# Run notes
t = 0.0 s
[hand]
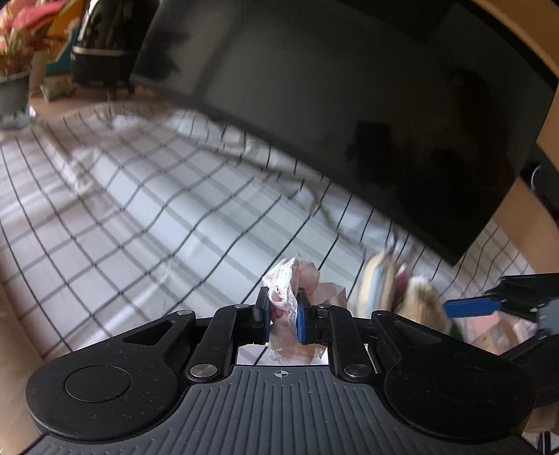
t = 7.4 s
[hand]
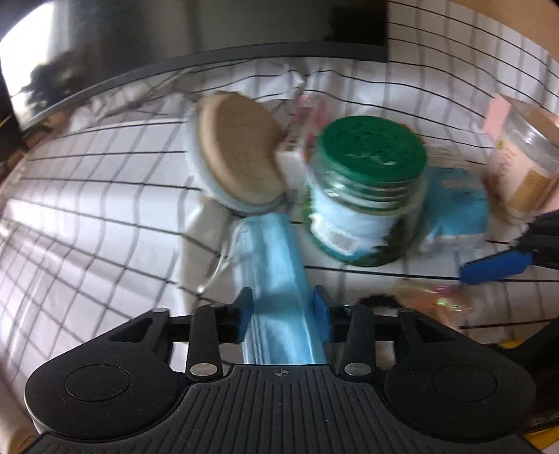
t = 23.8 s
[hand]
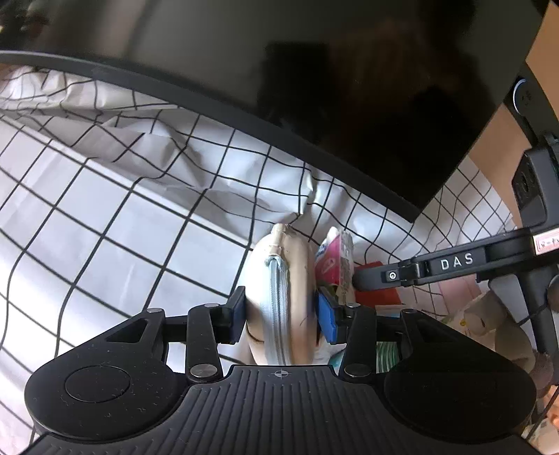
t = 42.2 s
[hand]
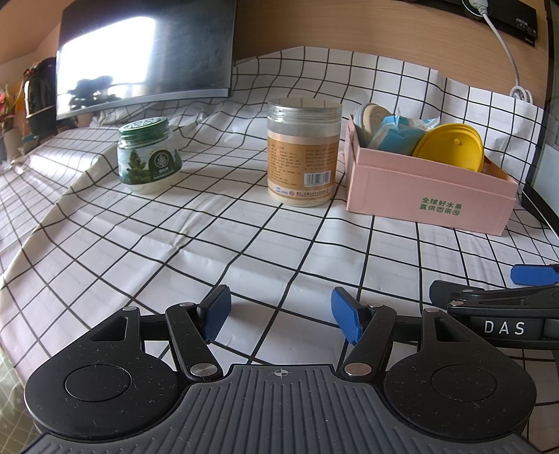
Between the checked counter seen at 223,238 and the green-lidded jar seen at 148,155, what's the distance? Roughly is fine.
They're about 139 millimetres apart.
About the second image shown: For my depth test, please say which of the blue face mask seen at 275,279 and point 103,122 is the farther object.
Point 103,122 is further.
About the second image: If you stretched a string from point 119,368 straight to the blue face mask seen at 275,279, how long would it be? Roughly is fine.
Just about 116 millimetres.
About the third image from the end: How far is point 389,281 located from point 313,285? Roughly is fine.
It's about 53 millimetres.
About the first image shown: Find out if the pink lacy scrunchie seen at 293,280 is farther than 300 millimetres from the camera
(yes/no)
No
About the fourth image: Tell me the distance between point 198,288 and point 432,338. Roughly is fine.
The distance is about 144 millimetres.
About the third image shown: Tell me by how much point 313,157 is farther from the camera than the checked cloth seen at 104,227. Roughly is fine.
It's 104 millimetres farther away.
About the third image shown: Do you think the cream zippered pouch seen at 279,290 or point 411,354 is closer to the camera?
Going with point 411,354.
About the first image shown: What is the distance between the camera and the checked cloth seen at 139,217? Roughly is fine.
I'd estimate 278 millimetres.
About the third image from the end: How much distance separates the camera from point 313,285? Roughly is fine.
Looks like 168 millimetres.
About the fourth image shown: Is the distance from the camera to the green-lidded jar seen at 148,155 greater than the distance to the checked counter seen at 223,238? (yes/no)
Yes
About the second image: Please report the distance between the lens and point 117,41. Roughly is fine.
I'd estimate 221 millimetres.
